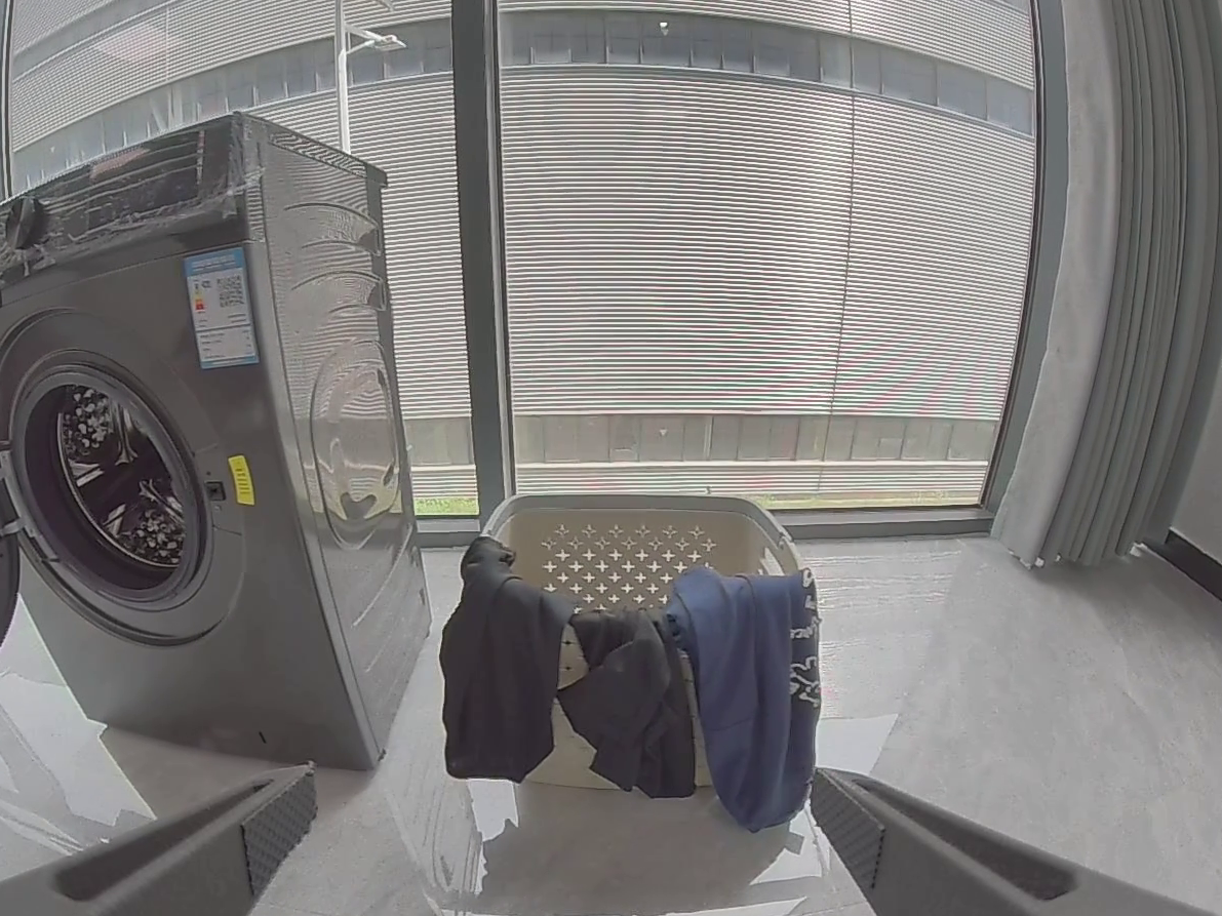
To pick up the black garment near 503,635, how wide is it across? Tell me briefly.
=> I'd estimate 13.4 cm.
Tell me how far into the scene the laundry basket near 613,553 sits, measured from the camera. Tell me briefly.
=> Maybe 80.6 cm.
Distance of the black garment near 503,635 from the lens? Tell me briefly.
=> 54.6 cm.
